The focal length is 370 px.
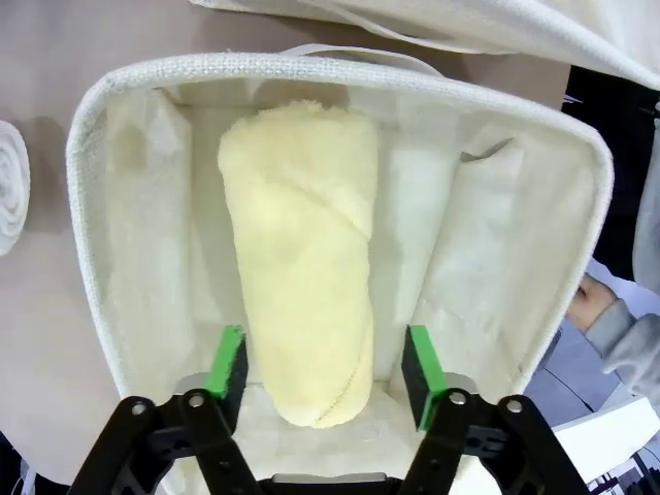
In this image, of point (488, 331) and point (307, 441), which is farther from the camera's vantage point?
point (307, 441)

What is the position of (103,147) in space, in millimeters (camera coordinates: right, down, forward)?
(-78, -37, 109)

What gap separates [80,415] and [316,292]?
1.081 ft

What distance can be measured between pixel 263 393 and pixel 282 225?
0.192m

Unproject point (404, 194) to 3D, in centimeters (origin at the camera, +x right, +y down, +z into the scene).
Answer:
(5.1, -4.1, 25.1)

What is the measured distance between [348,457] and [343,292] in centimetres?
17.0

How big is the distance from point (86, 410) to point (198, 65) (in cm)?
38.1

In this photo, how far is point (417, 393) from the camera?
119mm

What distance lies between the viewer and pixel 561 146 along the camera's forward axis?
0.534 ft

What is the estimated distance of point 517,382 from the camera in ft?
0.695

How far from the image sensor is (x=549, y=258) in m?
0.189

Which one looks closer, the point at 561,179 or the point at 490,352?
the point at 561,179

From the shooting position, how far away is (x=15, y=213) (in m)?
0.192

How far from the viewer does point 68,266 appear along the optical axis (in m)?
0.235

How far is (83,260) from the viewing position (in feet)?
0.368

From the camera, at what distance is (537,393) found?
5.031ft

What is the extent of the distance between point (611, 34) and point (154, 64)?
7.53 inches

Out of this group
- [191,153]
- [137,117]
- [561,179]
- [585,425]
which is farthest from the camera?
[585,425]

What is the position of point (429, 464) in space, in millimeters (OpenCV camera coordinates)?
(23, 49, 77)

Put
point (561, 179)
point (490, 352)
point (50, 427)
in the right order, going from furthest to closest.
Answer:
point (50, 427)
point (490, 352)
point (561, 179)

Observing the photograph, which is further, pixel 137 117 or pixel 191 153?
pixel 191 153

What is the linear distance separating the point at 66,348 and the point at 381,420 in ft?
0.951

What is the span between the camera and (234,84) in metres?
0.183
